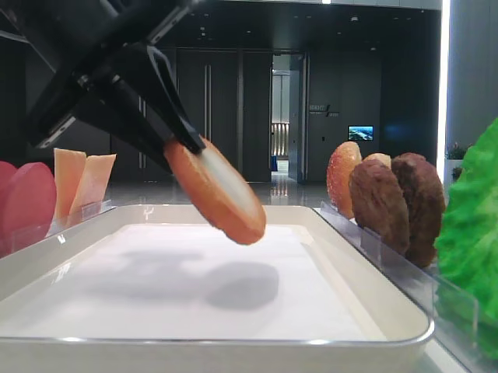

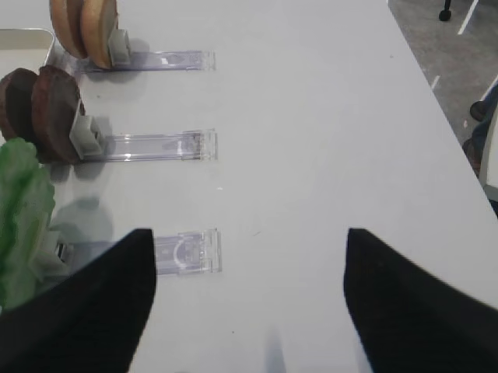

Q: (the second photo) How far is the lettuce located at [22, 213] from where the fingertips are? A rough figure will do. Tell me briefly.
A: Distance from the claw tips to the lettuce located at [22, 213] is estimated at 180 millimetres.
